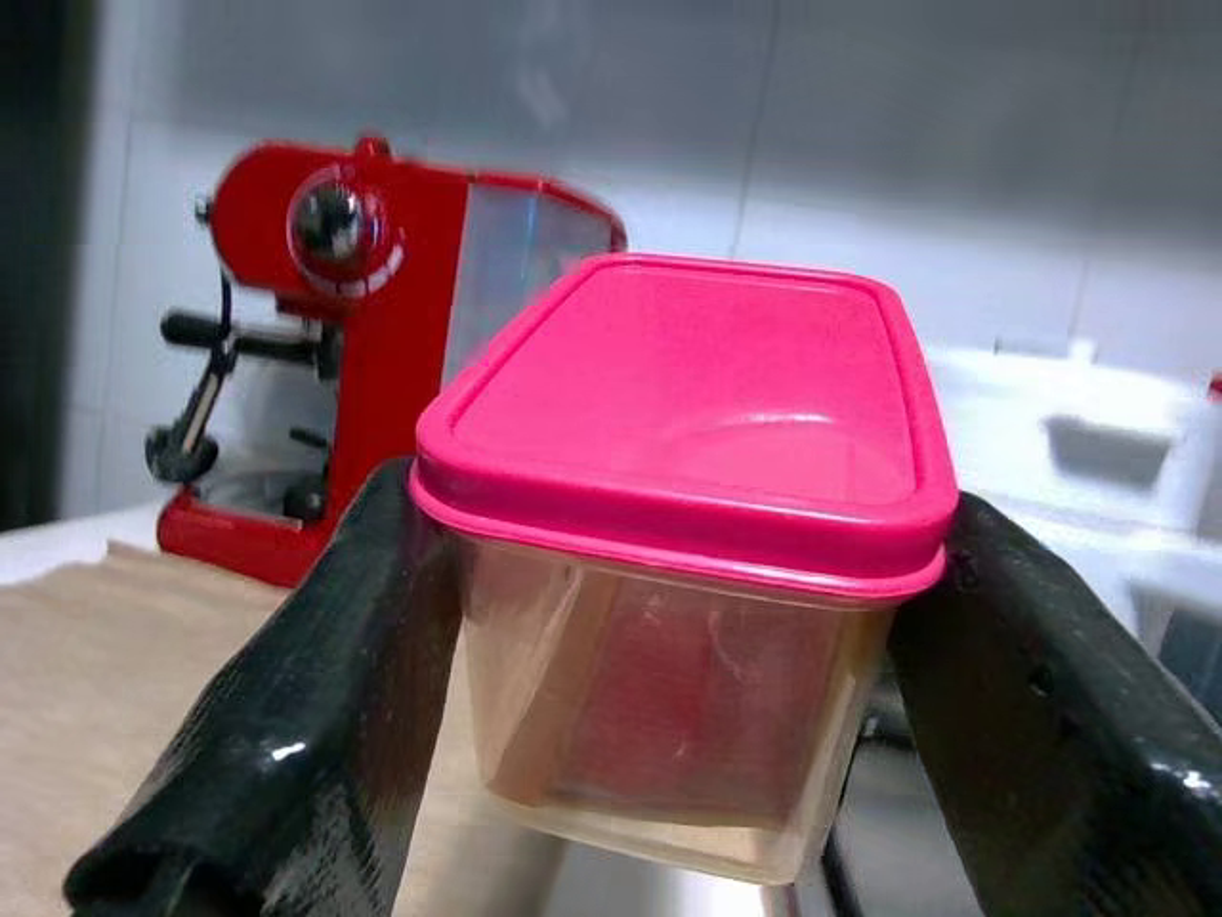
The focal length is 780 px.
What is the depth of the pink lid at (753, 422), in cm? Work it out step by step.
True size ~ 6.1 cm
Endpoints: (453, 382), (945, 449)
Size in the image = sqrt((945 - 453)**2 + (449 - 382)**2) = 497 px
Depth = focal length * true size / size in the image = 780 * 6.1 / 497 = 9.6 cm
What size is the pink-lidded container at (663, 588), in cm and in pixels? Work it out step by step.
True size ~ 10.3 cm
Endpoints: (613, 848), (726, 263)
Size in the image = sqrt((726 - 613)**2 + (848 - 263)**2) = 596 px
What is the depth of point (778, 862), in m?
0.114
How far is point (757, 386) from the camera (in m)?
0.108
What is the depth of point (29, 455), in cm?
71.6
